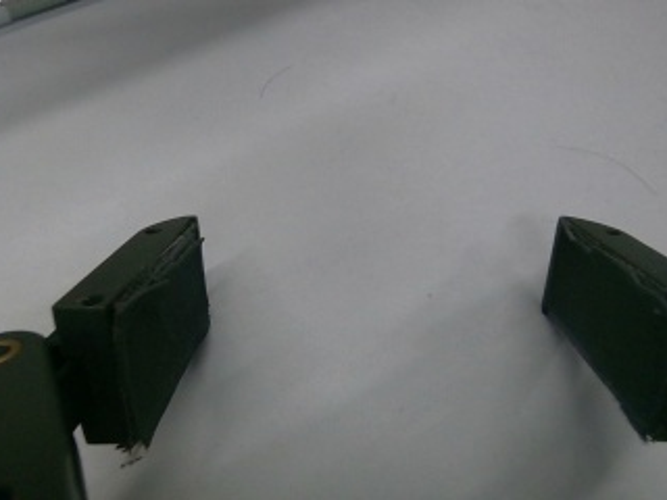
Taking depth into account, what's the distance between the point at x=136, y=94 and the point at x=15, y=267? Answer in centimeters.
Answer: 5.7 centimeters
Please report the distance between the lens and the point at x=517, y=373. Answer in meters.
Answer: 0.093 meters
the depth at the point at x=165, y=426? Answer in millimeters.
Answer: 90 millimeters
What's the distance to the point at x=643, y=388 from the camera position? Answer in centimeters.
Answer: 6.3 centimeters
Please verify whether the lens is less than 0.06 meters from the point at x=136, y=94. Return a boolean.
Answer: false
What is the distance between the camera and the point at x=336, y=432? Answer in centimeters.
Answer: 8.8 centimeters
